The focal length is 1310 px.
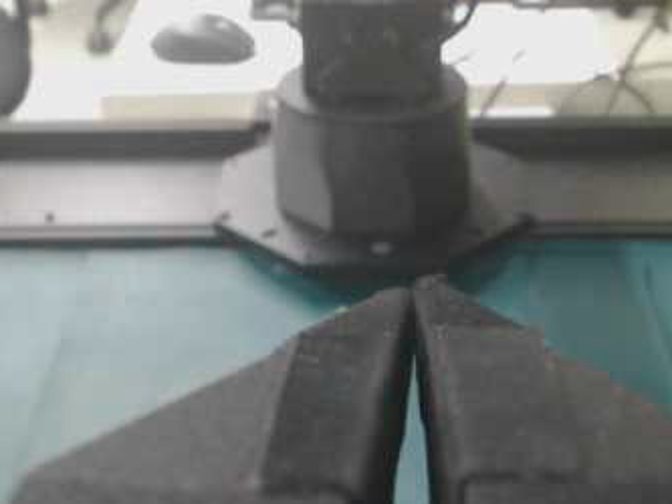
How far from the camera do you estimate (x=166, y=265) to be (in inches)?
21.24

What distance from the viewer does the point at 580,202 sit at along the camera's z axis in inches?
22.71

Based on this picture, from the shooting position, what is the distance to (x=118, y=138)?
0.655 m

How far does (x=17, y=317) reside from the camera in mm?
507

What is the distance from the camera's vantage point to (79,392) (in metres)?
0.459

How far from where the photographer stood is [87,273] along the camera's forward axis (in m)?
0.534

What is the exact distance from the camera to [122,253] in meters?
0.549

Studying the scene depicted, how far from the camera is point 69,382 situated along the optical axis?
466 millimetres

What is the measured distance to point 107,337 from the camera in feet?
1.613
